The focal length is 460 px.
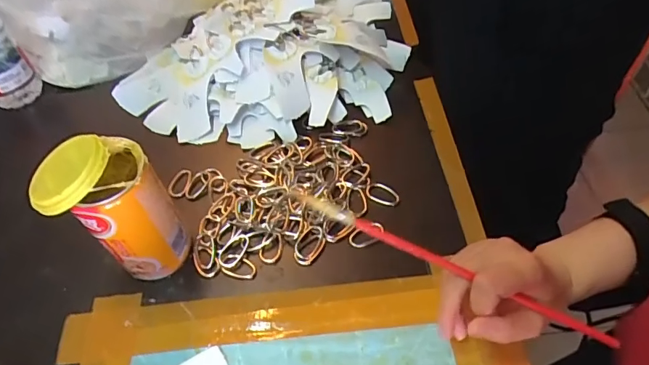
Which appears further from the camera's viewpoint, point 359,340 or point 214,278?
point 214,278

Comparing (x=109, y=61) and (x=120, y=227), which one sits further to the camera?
(x=109, y=61)

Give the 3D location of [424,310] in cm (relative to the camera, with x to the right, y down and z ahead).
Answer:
(8.1, 10.4, 37.4)

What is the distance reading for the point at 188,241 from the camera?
1.378ft

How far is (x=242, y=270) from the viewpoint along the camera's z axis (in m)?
0.41

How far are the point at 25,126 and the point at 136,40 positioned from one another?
0.17 metres

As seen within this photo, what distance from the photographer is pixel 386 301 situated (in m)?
0.38

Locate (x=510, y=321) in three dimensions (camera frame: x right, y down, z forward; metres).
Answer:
(0.126, 0.094, 0.311)

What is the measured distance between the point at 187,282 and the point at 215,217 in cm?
6.6

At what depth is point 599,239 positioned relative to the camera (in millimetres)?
372

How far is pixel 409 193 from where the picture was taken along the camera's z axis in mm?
442

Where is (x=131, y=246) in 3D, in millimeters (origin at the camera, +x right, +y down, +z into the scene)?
(-152, 51, 361)

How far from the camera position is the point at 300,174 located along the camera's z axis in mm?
460

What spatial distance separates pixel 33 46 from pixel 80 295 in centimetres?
35.4

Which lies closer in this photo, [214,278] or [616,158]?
[214,278]

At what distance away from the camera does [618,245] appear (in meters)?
0.37

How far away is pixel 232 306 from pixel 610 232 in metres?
0.32

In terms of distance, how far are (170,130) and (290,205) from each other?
0.569 ft

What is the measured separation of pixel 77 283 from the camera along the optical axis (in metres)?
0.41

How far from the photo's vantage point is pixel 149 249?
0.37m

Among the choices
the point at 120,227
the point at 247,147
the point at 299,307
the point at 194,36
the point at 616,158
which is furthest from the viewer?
the point at 616,158

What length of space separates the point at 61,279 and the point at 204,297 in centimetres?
14.0

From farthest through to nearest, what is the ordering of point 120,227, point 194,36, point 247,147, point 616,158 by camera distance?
point 616,158 > point 194,36 > point 247,147 > point 120,227
